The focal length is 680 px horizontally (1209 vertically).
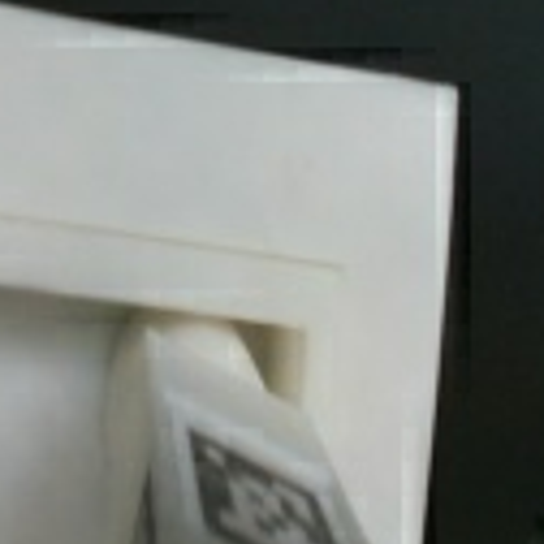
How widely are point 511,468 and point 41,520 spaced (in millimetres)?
110

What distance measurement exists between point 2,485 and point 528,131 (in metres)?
0.125

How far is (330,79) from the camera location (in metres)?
0.121

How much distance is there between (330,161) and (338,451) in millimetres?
30

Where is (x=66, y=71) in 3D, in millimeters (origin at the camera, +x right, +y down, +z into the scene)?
(-34, -19, 110)

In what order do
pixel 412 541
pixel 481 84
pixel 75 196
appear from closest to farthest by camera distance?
pixel 75 196, pixel 412 541, pixel 481 84

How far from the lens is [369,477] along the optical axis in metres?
0.131

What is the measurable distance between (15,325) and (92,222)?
1.34 inches

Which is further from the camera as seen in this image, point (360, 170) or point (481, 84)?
point (481, 84)

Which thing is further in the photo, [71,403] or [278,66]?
[71,403]

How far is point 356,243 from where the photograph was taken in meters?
0.125

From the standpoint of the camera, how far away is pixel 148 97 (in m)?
0.114

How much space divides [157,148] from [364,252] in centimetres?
3.9

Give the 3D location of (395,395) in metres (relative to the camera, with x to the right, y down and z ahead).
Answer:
(0.023, 0.013, 0.130)

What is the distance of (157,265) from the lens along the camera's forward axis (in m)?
0.117

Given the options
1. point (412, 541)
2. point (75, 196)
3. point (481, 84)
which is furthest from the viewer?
point (481, 84)

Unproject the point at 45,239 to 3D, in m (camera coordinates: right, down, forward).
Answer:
(-0.038, -0.003, 0.112)

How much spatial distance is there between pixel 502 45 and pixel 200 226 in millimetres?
80

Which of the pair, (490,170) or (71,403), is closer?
(71,403)

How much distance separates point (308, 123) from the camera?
121mm

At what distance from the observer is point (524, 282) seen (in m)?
0.167

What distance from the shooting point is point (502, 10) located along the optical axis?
6.24 inches

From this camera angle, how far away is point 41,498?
0.142m
